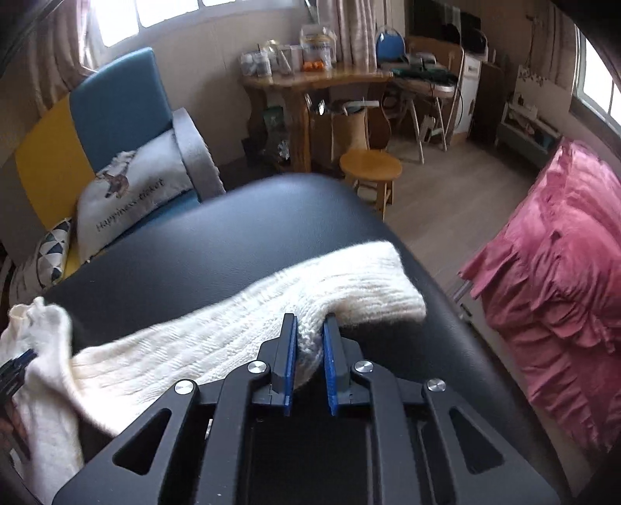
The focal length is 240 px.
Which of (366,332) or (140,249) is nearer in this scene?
(366,332)

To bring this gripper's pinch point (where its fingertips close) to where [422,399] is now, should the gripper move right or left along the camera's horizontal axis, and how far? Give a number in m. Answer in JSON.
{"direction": "right", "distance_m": 0.038}

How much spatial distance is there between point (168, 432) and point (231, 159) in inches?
53.76

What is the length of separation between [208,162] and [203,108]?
75.1 cm

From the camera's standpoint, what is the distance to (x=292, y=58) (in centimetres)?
74.5

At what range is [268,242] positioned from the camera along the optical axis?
251mm

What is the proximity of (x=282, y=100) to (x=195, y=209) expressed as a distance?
103.2 cm

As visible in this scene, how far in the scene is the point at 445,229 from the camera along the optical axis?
0.910 meters

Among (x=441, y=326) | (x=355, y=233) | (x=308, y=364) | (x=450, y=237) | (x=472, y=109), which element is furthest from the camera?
(x=472, y=109)

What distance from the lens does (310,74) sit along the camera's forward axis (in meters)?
0.728

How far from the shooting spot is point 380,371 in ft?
0.245

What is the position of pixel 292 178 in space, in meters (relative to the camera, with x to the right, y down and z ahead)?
(-0.019, -0.112, 0.320)

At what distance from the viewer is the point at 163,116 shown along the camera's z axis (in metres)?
0.661

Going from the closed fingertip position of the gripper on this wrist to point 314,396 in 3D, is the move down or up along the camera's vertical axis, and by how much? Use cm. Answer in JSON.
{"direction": "down", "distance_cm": 6.4}

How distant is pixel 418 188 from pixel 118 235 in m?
1.293

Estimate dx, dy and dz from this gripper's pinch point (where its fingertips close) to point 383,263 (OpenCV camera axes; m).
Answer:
(0.050, -0.033, 0.025)

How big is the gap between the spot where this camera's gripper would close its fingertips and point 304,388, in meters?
0.066

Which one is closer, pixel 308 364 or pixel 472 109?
pixel 308 364

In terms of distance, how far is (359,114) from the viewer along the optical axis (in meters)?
0.796

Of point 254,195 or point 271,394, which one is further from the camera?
point 254,195

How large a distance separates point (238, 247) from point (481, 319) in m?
0.622

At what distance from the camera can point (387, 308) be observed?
13.5 centimetres

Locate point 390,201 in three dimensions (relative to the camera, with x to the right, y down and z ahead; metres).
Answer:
(0.375, -0.258, 1.003)

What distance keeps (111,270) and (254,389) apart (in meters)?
0.317

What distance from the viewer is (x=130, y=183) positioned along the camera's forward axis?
55.8 centimetres

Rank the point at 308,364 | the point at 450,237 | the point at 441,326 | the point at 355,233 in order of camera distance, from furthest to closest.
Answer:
the point at 450,237
the point at 355,233
the point at 441,326
the point at 308,364

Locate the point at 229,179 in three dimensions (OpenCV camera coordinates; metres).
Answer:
(-0.409, -0.420, 1.164)
